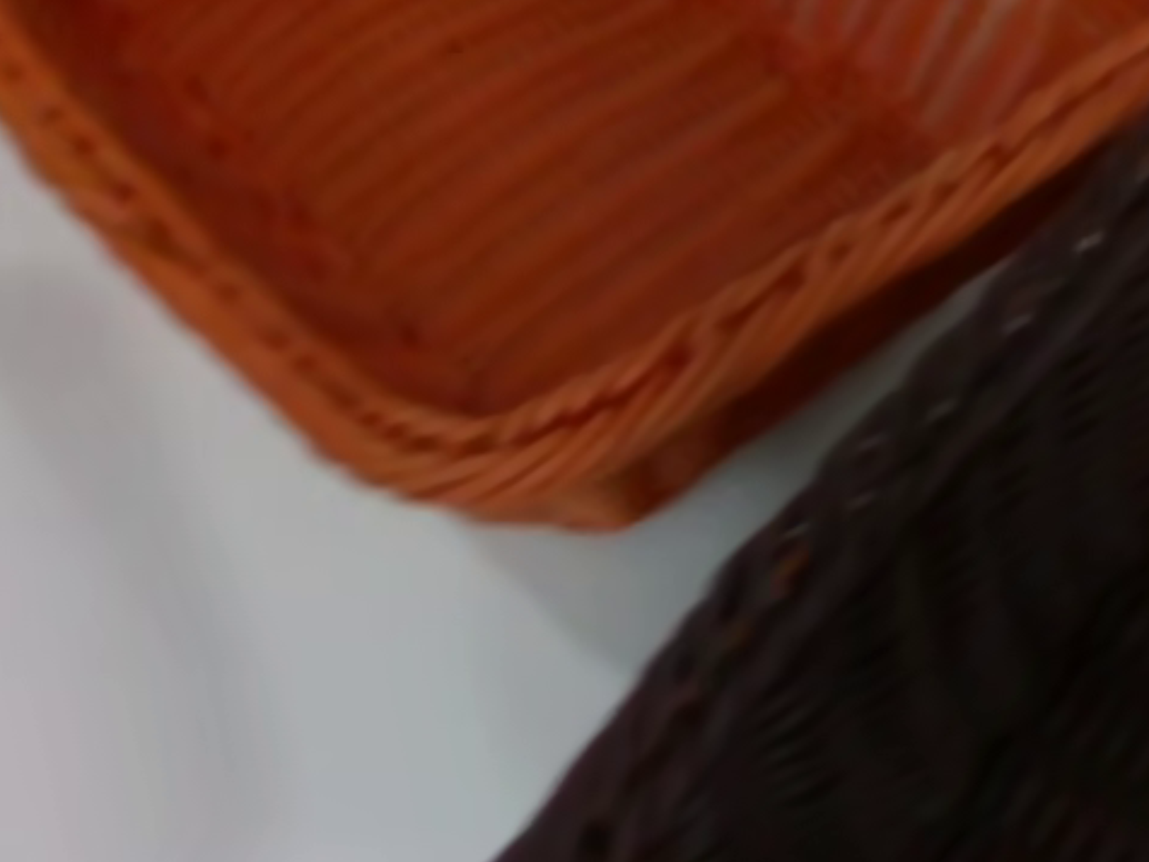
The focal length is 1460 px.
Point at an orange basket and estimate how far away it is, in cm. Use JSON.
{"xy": [549, 76], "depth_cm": 36.5}
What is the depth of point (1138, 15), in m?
0.284
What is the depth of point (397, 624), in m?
0.299
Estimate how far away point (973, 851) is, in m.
0.247
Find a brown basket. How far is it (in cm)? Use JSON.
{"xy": [1126, 558], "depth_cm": 27.0}
